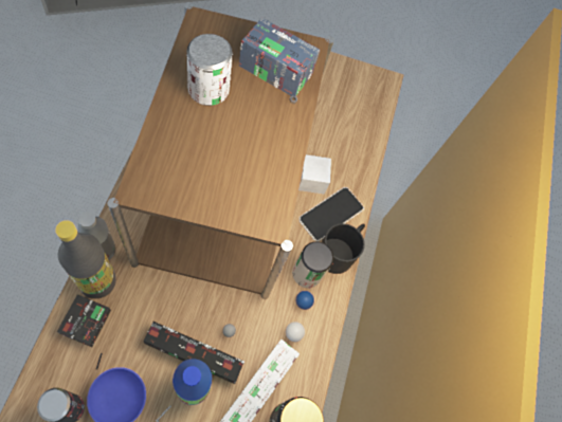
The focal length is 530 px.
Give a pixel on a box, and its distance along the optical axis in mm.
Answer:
[194,349], 1047 mm

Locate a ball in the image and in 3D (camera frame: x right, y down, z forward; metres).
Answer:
[305, 299], at (0.050, 0.184, 1.116)

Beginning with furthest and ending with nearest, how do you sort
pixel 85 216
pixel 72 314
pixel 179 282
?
pixel 179 282 > pixel 72 314 > pixel 85 216

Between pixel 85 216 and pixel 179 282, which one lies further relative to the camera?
pixel 179 282

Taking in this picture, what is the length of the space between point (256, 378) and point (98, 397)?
0.991 feet

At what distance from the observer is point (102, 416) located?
3.284 feet

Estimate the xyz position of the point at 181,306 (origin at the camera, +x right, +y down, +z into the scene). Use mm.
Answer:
(-208, 199, 1114)

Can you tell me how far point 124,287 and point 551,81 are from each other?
3.156 feet

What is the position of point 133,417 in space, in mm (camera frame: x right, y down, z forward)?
(-275, 385, 1001)

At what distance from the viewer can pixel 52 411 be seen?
88.2 centimetres

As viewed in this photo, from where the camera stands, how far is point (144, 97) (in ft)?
7.606

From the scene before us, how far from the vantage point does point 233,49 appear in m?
0.998

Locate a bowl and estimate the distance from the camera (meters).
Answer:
[116,398], 1.024 meters

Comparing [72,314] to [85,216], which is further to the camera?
[72,314]

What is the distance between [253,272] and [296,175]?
0.322 meters

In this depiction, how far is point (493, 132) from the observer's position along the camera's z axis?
1.275 meters

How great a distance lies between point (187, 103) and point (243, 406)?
0.576m

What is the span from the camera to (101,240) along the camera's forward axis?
102.5 cm

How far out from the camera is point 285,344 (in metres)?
1.076

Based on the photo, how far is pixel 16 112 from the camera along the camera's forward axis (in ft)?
7.228
